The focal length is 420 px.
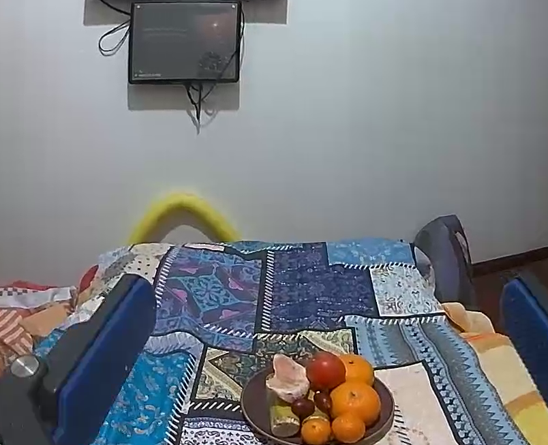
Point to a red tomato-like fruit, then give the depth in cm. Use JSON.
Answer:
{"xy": [326, 371], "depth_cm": 48.9}

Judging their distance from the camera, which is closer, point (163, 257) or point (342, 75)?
point (163, 257)

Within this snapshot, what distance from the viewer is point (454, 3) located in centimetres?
149.4

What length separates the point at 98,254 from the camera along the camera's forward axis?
1.56m

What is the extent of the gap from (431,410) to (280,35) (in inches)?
52.70

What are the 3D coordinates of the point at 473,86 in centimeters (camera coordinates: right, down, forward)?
(88.1, -58.9, 163.9)

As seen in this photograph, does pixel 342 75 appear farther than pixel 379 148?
No

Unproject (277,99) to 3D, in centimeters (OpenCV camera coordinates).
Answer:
(0.7, -45.4, 150.5)

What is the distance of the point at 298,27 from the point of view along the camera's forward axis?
143.1cm

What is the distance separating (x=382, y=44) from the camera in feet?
4.94

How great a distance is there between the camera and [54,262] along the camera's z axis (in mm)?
1533

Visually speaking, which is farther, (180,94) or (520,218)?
(520,218)

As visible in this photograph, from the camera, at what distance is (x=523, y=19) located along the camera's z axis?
5.176 ft

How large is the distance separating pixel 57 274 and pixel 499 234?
6.835 ft

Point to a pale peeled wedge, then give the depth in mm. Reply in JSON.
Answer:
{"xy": [289, 381], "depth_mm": 485}

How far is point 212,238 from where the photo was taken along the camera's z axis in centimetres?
161.9

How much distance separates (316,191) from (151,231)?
66.3 centimetres

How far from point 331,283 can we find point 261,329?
17.6cm

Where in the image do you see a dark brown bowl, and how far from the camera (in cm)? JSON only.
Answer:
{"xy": [384, 414], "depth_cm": 47.7}

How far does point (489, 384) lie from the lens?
516 mm
